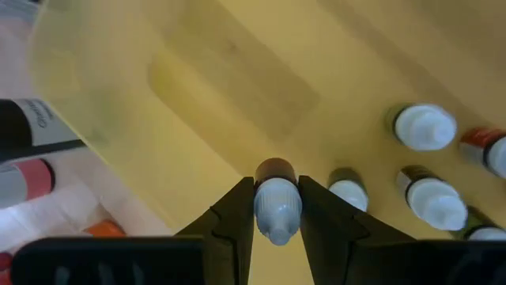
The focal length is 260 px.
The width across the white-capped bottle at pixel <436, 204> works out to 1.8 cm.
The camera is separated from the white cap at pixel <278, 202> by 8.4 cm.
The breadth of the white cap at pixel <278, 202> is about 1.5 cm.
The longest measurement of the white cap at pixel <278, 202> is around 2.2 cm.
